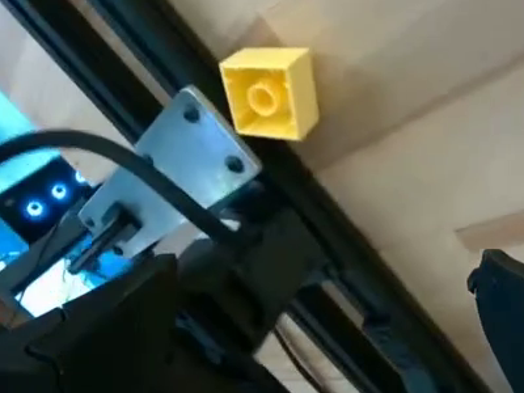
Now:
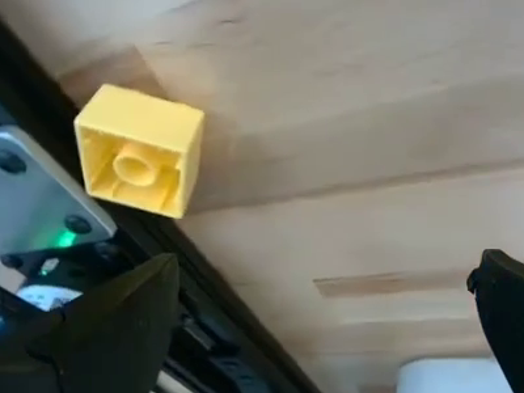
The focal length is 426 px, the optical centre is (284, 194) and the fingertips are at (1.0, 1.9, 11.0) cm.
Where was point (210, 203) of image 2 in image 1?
[335, 152]
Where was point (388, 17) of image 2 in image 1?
out of view
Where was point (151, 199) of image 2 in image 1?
[277, 126]
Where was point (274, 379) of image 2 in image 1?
[432, 361]
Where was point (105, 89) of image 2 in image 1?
[244, 50]
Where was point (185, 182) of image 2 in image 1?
[296, 102]
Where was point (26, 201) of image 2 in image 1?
[202, 147]
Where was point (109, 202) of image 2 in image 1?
[251, 137]
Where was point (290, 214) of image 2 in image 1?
[406, 145]
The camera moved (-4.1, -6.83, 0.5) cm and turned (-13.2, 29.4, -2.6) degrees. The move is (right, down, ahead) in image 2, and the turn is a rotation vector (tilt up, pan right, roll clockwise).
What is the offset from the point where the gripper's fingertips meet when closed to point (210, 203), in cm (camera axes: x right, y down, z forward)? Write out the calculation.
Match in image 1: (335, 152)
Lens distortion: small
Corrected for the turn = (335, 152) rotated by (13.2, -29.4, 2.6) degrees = (107, 36)
Shift in y = 36 − 203 = -167 px
Pixels from centre = 36 − 194 = -158 px
Depth = (focal length × move down − pixels from centre × move ahead) / shift = (426 × (-6.83) − (-158) × 0.5) / (-167) = (-2909.58 − (-79)) / (-167) = -2830.58 / (-167) = 16.9 cm
Right of the camera = (x − centre x) × depth / focal length = (210 − 284) × 16.9 / 426 = -2.9 cm
Down from the camera = (y − centre y) × depth / focal length = (203 − 194) × 16.9 / 426 = 0.4 cm
From the fingertips = (right, down, depth) − fingertips = (-2.9, 0.4, 16.9) − (1.0, 1.9, 11.0) = (-3.9, -1.5, 5.9) cm
Between the fingers? no
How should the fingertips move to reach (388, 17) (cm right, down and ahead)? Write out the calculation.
Match in image 1: out of view, so can't triangulate
Estimated depth ≈ 10.4 cm
Right of the camera = (x − centre x) × depth / focal length = (388 − 284) × 10.4 / 426 = 2.5 cm
Down from the camera = (y − centre y) × depth / focal length = (17 − 194) × 10.4 / 426 = -4.3 cm
From the fingertips = (right, down, depth) − fingertips = (2.5, -4.3, 10.4) − (1.0, 1.9, 11.0) = (1.5, -6.2, -0.6) cm
Between the fingers? no
